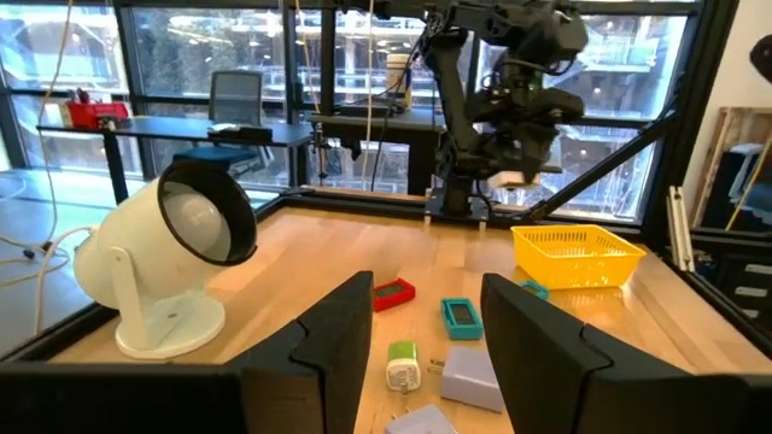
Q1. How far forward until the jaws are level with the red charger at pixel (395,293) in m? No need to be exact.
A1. 0.33 metres

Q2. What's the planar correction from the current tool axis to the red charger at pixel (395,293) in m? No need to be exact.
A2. left 0.00 metres, down 0.20 metres

